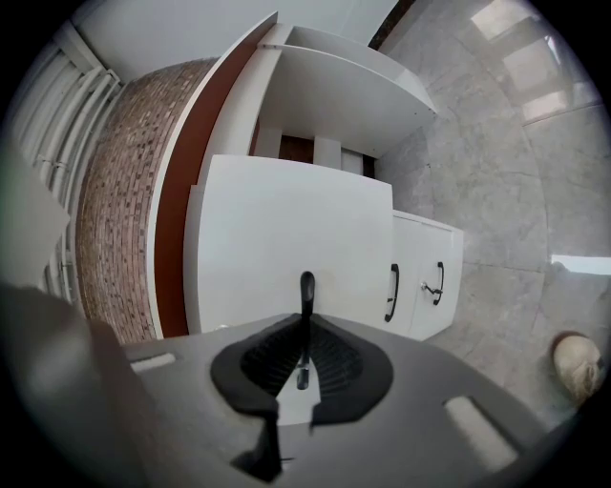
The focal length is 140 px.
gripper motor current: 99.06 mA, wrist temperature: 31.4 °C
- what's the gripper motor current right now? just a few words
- it's 99.06 mA
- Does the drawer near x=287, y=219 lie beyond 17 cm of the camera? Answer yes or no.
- no
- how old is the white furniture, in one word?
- can't tell
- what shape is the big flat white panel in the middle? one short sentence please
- it's roughly rectangular.
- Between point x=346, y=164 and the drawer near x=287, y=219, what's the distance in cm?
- 90.1 cm
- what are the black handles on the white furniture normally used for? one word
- pulling
